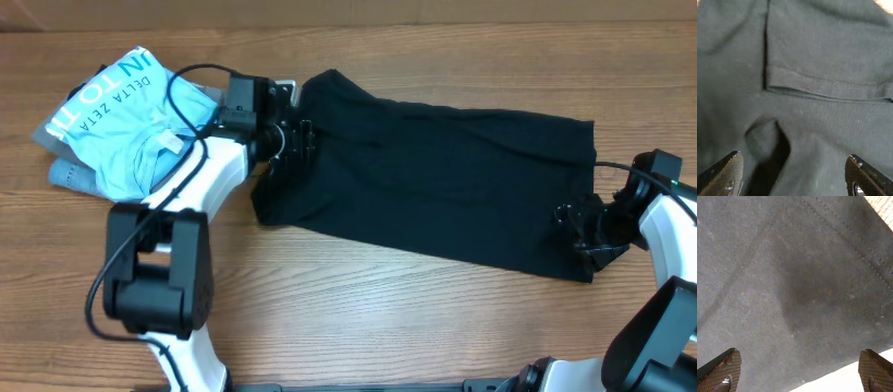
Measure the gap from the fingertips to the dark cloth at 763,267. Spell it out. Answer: three inches
